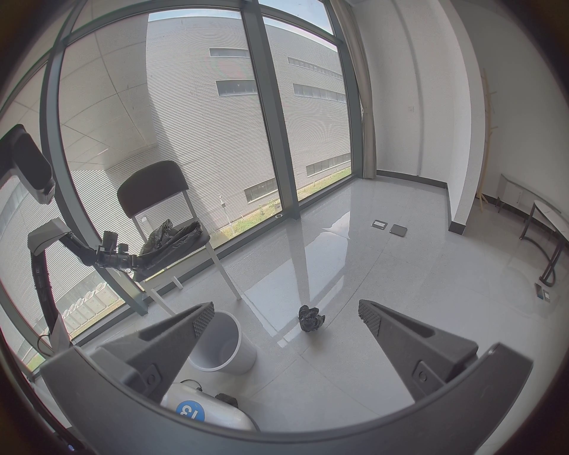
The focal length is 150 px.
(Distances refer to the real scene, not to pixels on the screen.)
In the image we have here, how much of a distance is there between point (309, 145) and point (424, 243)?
138.5cm

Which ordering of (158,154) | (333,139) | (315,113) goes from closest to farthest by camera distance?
(158,154), (315,113), (333,139)

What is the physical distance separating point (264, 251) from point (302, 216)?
0.556 m

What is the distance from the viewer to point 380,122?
1749 millimetres

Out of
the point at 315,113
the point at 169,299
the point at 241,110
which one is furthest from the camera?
the point at 315,113

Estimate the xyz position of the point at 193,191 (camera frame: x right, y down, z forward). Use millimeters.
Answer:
(-625, -252, 947)

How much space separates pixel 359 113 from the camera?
1.690 m

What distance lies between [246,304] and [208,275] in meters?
0.419

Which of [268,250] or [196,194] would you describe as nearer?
[196,194]

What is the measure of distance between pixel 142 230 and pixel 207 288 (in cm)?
56.2

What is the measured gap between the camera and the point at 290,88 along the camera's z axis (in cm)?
113.8

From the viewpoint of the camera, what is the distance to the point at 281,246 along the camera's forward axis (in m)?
1.165

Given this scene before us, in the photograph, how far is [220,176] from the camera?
1049 millimetres

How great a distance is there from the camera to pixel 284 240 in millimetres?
1221

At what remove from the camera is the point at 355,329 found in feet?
1.867

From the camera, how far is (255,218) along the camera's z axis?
1349 millimetres

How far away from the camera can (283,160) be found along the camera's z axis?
1.187 m

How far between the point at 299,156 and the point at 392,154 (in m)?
1.583

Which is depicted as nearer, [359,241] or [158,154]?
[158,154]

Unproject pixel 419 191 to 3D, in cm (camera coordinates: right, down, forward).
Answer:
(173.7, -47.1, 154.6)

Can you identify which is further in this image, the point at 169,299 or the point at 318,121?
the point at 318,121

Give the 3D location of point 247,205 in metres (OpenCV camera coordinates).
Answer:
(-0.310, -0.188, 1.260)

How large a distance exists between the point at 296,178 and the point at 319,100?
3.202 ft
